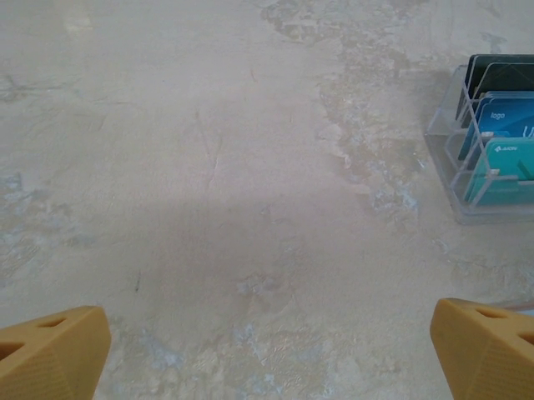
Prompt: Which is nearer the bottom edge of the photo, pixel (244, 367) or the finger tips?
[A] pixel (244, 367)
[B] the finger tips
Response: [A] pixel (244, 367)

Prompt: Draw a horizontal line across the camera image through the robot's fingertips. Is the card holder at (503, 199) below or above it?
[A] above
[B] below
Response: [A] above

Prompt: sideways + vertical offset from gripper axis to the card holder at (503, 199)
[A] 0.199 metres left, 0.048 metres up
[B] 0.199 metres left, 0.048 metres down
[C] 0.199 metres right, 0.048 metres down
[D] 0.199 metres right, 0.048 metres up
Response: [C] 0.199 metres right, 0.048 metres down

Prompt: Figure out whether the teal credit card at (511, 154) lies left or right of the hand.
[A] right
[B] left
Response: [A] right

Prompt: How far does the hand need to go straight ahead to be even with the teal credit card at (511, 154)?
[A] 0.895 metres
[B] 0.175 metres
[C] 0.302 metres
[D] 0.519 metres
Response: [B] 0.175 metres

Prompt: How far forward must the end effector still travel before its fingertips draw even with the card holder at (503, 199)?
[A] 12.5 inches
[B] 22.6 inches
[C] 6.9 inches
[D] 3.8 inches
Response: [C] 6.9 inches

